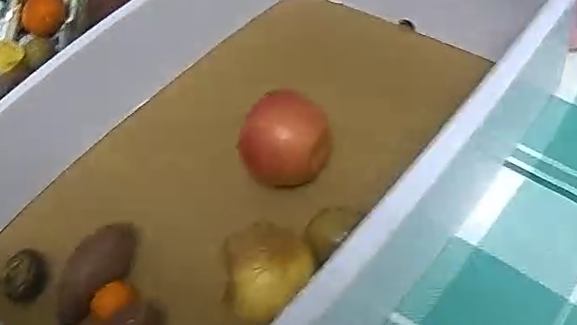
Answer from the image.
If the camera swivels sideways, in which direction, left or right, does the small orange at (x=41, y=15) get centred before it is lost?
left
Would sliding the red apple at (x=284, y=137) rightward in the image start closing the horizontal gap to the small orange at (x=41, y=15)?
no
Assuming identical actual sizes, which would cover fewer pixels: the red apple or the small orange at (x=41, y=15)?
the small orange
